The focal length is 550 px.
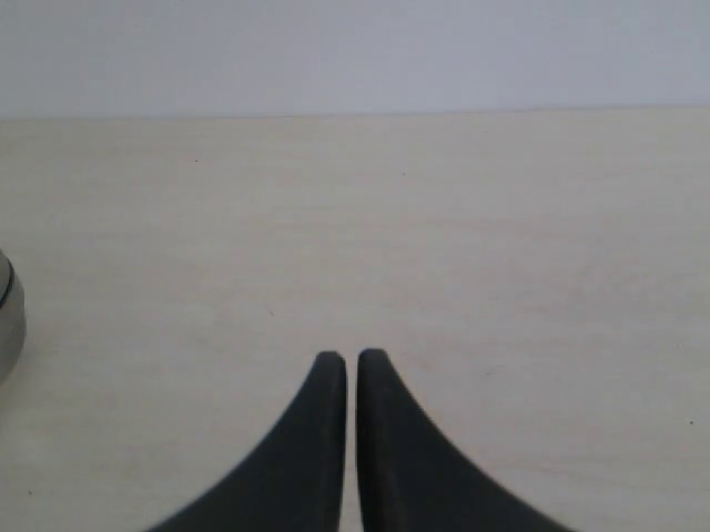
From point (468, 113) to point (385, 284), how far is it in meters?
0.328

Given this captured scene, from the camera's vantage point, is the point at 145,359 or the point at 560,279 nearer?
the point at 145,359

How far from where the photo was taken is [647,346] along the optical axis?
1.116 ft

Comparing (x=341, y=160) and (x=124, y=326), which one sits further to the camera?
(x=341, y=160)

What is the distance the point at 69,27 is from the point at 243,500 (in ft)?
2.275

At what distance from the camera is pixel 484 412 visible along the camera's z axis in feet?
1.010

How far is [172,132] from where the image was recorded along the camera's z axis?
2.151ft

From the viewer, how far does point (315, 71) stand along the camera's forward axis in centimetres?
63.7

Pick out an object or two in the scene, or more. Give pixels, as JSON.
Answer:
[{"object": "steel bowl", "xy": [7, 316]}]

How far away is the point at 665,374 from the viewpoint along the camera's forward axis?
322 millimetres

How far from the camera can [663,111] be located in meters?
0.622

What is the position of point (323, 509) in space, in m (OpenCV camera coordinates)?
(-0.003, 0.030, 0.062)

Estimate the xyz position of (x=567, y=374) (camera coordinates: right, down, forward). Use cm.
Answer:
(12.7, 7.7, 32.7)

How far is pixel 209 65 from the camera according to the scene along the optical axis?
64.1 cm

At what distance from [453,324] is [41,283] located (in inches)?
12.48

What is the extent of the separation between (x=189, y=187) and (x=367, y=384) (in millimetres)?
481

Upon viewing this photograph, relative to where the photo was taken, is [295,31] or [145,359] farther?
[295,31]

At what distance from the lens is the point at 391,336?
1.183 feet
